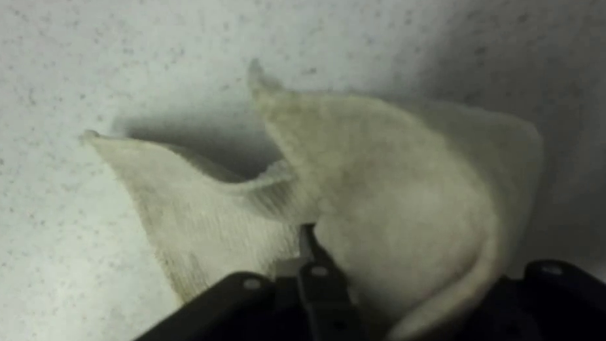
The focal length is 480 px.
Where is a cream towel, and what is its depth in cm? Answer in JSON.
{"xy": [408, 174], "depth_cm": 13.2}
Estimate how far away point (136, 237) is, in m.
0.196
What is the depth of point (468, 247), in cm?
11.9
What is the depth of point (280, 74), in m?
0.160
